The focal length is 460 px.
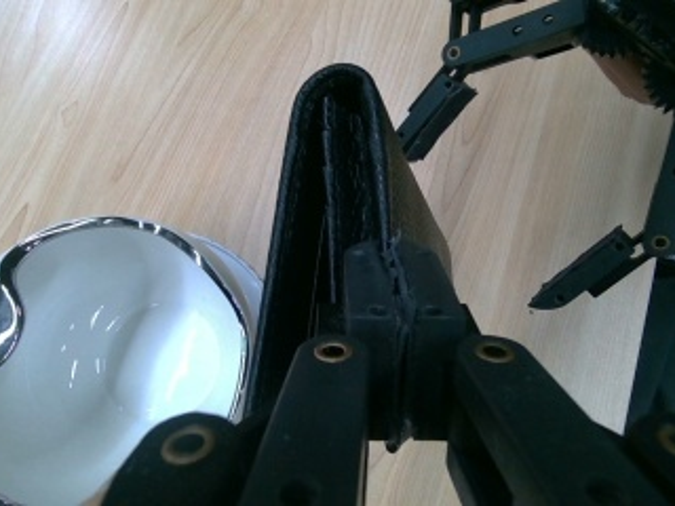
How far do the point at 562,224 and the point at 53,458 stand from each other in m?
0.310

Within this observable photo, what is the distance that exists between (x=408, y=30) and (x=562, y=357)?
0.816 ft

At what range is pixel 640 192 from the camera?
0.292m

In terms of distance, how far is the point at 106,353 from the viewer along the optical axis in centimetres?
26.8

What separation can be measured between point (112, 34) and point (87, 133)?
8.4 centimetres

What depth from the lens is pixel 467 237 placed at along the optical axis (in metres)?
0.294

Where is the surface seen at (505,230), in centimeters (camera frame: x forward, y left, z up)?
(29.4, -10.8, 1.4)

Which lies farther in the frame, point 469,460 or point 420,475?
point 420,475

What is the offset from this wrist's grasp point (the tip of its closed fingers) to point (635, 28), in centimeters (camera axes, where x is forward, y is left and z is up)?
(2.8, -8.3, 7.8)

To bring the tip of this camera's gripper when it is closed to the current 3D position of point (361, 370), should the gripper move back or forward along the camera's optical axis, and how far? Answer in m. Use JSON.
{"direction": "back", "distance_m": 0.044}

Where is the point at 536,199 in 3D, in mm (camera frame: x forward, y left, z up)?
(297, -130, 35)

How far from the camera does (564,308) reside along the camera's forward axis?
0.278 metres

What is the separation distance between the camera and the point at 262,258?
0.300m

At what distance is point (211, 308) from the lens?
0.267m

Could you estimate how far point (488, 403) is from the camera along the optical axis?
2.45 inches

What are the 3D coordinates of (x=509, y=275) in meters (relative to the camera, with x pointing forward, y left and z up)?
(0.286, -0.108, -0.014)

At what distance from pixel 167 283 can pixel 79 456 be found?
98 millimetres

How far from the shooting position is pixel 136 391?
0.883 ft

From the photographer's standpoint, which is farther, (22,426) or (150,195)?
(150,195)

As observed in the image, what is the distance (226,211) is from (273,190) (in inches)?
1.35

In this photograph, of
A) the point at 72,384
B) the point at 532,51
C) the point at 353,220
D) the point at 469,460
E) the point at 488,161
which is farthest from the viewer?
the point at 488,161

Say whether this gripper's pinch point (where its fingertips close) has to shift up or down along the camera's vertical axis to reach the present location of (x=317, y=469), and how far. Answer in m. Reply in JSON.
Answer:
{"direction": "down", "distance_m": 0.017}

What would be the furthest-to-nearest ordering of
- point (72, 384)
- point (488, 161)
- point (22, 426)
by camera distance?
point (488, 161) → point (72, 384) → point (22, 426)

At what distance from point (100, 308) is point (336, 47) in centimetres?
23.8

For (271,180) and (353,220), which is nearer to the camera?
(353,220)

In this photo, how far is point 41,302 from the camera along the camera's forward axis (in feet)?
0.709

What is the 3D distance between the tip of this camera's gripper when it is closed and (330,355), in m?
0.041
